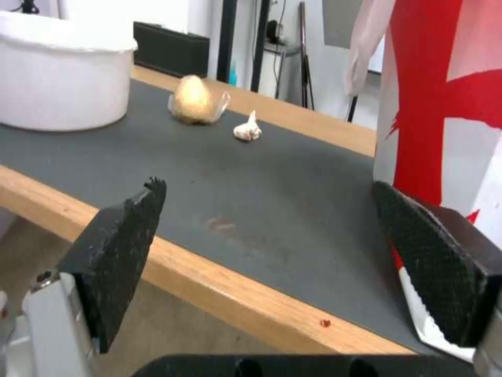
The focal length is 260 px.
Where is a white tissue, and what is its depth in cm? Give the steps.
Location: (248, 131)
Endpoints: (244, 123), (257, 137)
Size in pixels = √((257 − 244)² + (137 − 123)²) = 19 px
True size ≈ 3.3 cm
Depth = focal length × true size ÷ size in pixels = 260 × 3.3 ÷ 19 = 45.2 cm
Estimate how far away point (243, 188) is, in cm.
34.1
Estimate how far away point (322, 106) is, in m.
2.97
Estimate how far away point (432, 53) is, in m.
0.20
